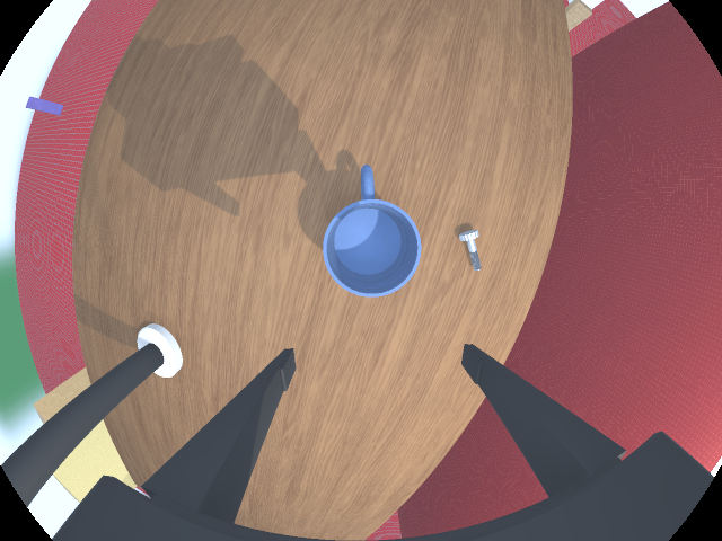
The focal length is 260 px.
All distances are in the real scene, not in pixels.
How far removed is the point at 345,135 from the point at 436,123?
0.363 ft

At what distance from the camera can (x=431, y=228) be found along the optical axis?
28.9 centimetres

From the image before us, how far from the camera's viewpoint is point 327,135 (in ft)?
0.870

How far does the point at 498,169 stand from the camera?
0.904 ft

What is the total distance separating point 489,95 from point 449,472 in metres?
0.991

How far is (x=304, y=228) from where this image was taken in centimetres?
28.5

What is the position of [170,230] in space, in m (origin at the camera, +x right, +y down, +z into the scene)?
(-0.260, -0.055, 0.279)

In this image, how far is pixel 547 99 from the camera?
0.829 ft

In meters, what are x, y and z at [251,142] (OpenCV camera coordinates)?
(-0.133, -0.155, 0.263)

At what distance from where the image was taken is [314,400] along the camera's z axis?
1.085 ft

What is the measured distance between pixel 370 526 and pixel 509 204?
790 millimetres

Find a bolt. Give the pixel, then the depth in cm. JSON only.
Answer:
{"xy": [472, 247], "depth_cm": 27.7}

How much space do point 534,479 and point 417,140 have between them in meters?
0.695

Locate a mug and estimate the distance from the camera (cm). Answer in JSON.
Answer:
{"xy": [371, 245], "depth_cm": 28.7}

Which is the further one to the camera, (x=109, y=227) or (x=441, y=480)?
(x=441, y=480)

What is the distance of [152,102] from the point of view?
0.781 ft

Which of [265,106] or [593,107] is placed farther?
[593,107]

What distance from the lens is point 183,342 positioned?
0.310 meters

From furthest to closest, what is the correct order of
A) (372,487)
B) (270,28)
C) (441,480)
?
(441,480)
(372,487)
(270,28)
